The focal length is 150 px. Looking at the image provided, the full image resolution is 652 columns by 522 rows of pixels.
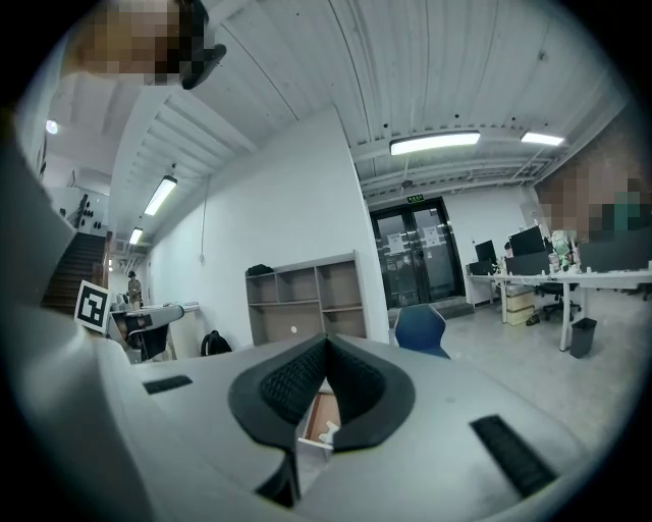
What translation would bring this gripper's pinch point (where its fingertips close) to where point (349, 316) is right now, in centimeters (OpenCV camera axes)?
(15.1, 34.5, 85.3)

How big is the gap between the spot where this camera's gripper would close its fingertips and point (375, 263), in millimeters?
911

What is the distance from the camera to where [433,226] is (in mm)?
3172

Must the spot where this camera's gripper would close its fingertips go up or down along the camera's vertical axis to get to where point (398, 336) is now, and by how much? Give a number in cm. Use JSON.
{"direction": "down", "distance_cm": 66.0}

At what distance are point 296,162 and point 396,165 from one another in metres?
1.857

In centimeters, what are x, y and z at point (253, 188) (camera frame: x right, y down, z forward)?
(-76.5, -69.5, 139.9)

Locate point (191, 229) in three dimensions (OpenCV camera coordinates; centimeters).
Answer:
(-204.0, -38.9, 181.2)

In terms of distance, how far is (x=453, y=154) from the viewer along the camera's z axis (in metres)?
1.869

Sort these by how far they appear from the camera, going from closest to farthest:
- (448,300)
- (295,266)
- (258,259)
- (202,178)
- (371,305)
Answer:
(371,305), (295,266), (258,259), (202,178), (448,300)

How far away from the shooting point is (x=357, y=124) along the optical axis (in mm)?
1492

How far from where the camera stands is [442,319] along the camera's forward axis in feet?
3.565

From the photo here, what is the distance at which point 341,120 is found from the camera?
4.677 feet

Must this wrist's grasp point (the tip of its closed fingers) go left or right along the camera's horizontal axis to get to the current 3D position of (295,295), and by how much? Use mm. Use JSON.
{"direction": "left", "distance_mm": 231}

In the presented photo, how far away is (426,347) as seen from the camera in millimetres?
1088

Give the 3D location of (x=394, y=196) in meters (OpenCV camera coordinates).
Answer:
(1.484, -1.329, 3.117)

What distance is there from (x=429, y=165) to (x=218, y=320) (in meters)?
3.774

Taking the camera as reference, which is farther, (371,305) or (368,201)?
(368,201)

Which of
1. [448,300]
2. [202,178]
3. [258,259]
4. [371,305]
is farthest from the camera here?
[448,300]

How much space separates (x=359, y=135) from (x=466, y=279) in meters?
3.566

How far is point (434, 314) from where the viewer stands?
1145 mm

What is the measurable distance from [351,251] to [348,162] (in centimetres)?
70.4

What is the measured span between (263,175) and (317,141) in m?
0.627

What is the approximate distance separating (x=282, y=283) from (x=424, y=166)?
2.813 metres

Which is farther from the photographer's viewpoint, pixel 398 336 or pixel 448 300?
pixel 448 300

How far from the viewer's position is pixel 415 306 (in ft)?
4.083

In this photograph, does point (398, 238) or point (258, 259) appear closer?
point (258, 259)

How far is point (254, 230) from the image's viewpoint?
131.9 cm
